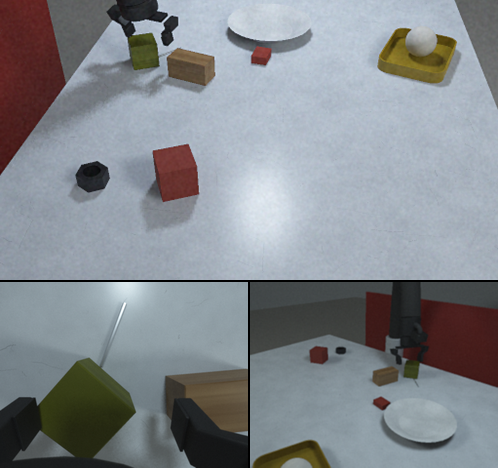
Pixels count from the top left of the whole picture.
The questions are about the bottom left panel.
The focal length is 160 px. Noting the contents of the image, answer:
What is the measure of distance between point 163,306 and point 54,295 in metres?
0.090

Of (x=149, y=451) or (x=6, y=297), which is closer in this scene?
(x=6, y=297)

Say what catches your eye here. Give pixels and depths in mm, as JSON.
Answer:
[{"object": "block", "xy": [85, 409], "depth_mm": 95}]

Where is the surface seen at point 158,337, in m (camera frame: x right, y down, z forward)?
(0.030, -0.033, 0.138)

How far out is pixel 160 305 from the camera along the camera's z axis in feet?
0.441

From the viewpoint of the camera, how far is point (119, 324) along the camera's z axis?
0.135 meters

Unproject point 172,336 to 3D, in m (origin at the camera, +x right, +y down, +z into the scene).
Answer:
(0.042, -0.034, 0.139)

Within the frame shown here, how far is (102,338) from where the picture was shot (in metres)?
0.136

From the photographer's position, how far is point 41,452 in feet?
0.485

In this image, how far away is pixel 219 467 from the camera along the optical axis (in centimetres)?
6.3

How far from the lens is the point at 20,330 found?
0.131 metres

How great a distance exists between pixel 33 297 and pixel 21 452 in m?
0.137

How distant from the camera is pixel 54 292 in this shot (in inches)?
5.04

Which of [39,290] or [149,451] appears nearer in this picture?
[39,290]

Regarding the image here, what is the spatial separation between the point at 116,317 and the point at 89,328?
24mm

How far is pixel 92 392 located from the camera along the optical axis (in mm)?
94

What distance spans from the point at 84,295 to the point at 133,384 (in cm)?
8.6
